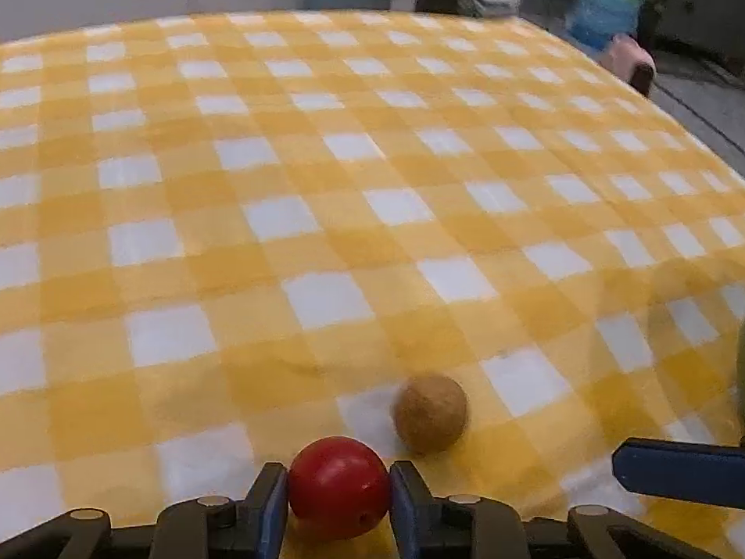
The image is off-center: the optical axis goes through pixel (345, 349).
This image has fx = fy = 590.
Hey, could you tell me where the small brown kiwi sits relative to the gripper camera? Give me x, y, z in centimetres, with the axes defined as x forward, y right, z up. -> [19.0, 2.9, -2.3]
